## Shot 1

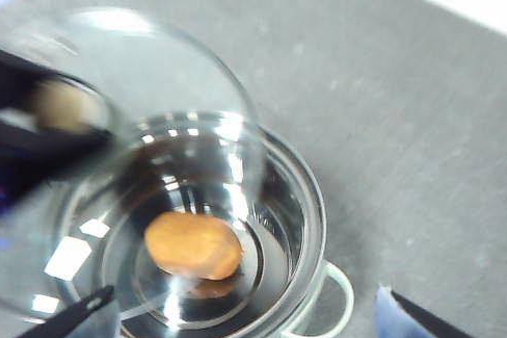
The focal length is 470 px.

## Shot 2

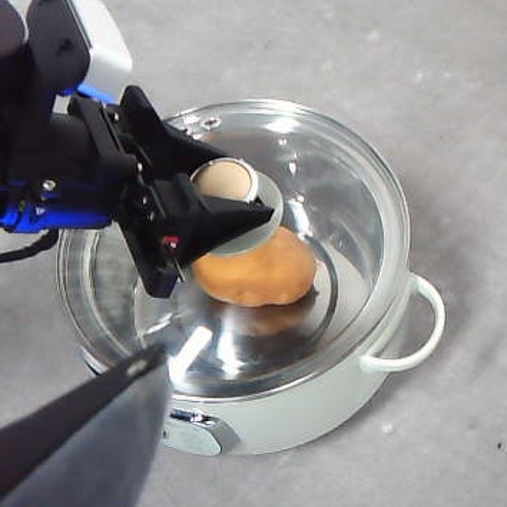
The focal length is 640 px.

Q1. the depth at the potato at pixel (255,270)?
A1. 465 millimetres

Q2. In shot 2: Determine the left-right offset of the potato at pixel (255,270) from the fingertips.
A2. Left: 66 millimetres

